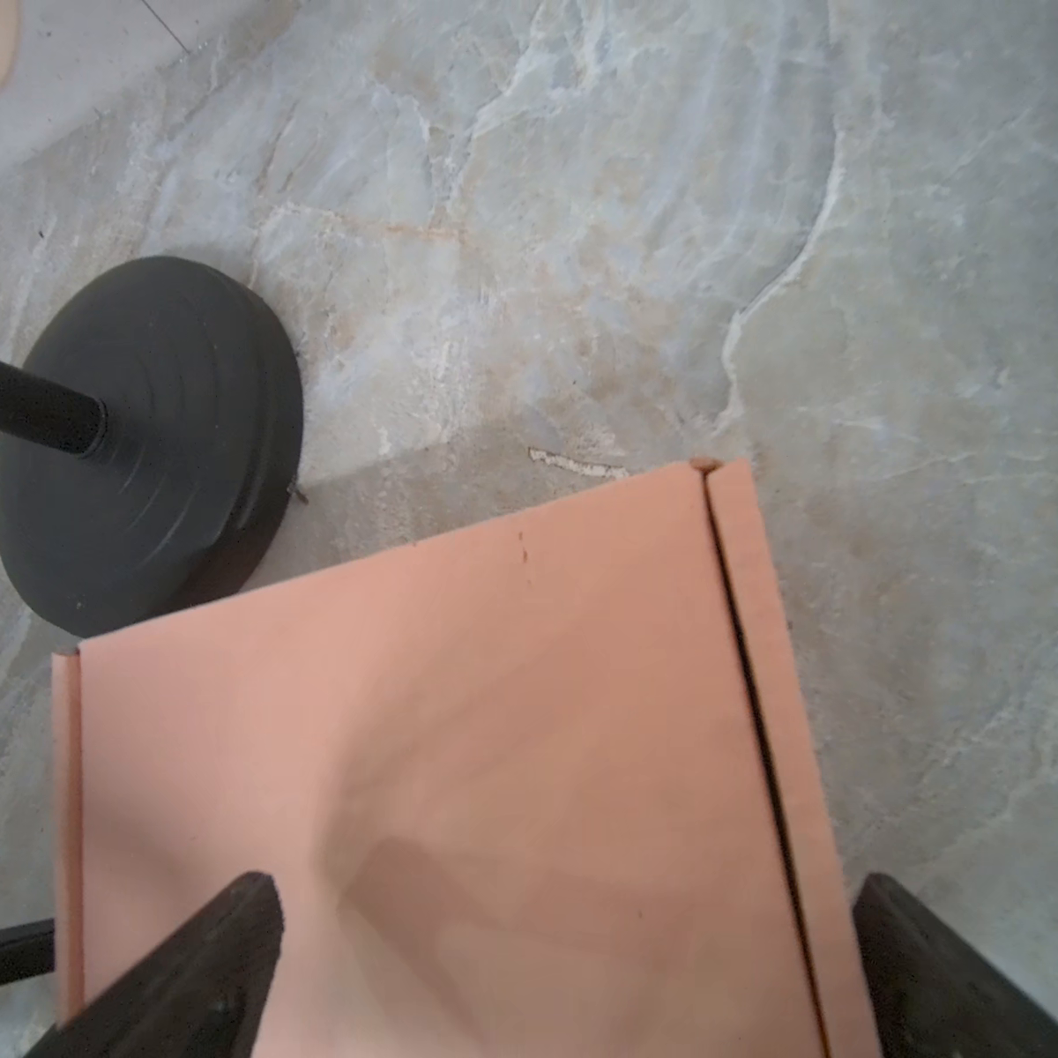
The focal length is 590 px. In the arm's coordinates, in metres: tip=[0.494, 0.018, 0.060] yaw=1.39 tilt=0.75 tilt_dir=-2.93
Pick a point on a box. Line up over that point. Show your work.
Box: pixel (485, 729)
Spot straight below the gripper: (543, 910)
Gap right in the picture ≈ -0.009 m
Gap up in the picture ≈ 0.026 m
Picture right, in the arm's axes = (cos(yaw), sin(yaw)) = (cos(1.39), sin(1.39)) = (0.180, 0.984)
Picture up, in the arm's axes = (-sin(yaw), cos(yaw)) = (-0.984, 0.180)
Move = gap right × picture right + gap up × picture up = -0.009 × (0.180, 0.984) + 0.026 × (-0.984, 0.180) = (-0.027, -0.004) m
Target = tip + move = (0.494, 0.018) + (-0.027, -0.004) = (0.467, 0.014) m
Length of the move = √((-0.027)² + (-0.004)²) = 0.027 m
Lined up already (within 0.02 m)? 0.027 ≥ 0.02, so no
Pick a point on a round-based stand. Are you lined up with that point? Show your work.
Round-based stand: pixel (132, 531)
Spot straight below the gripper: (543, 910)
Gap right in the picture ≈ -0.132 m
Gap up in the picture ≈ 0.077 m
Picture right, in the arm's axes = (cos(yaw), sin(yaw)) = (cos(1.39), sin(1.39)) = (0.180, 0.984)
Picture up, in the arm's axes = (-sin(yaw), cos(yaw)) = (-0.984, 0.180)
Move = gap right × picture right + gap up × picture up = -0.132 × (0.180, 0.984) + 0.077 × (-0.984, 0.180) = (-0.100, -0.116) m
Target = tip + move = (0.494, 0.018) + (-0.100, -0.116) = (0.394, -0.098) m
Length of the move = √((-0.100)² + (-0.116)²) = 0.153 m
Lined up (within 0.02 m)? 0.153 ≥ 0.02, so no
